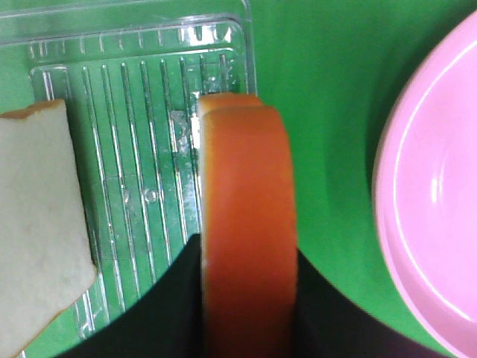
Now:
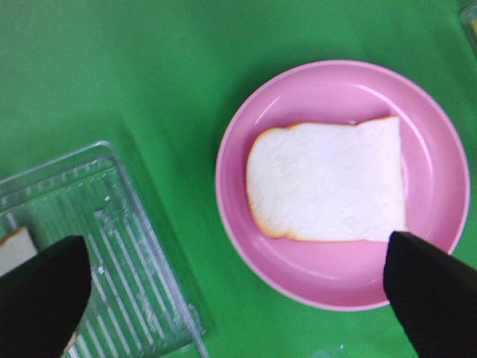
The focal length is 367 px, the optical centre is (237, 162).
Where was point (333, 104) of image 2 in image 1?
out of view
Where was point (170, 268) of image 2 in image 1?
hidden
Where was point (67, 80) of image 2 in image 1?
out of view
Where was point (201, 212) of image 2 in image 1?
[327, 163]
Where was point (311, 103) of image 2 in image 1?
out of view
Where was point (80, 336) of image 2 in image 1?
[102, 275]
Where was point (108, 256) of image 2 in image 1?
[172, 181]
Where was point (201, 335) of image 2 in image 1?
hidden
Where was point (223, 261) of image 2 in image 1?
[333, 244]
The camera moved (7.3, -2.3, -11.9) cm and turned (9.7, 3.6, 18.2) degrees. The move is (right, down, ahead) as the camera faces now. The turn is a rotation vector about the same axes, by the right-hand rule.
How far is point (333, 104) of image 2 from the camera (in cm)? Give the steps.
Match in image 1: out of view, so can't triangulate
Estimated depth: about 32.7 cm
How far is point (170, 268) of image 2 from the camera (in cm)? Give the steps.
Match in image 1: hidden, so can't triangulate
Estimated depth: about 32.6 cm
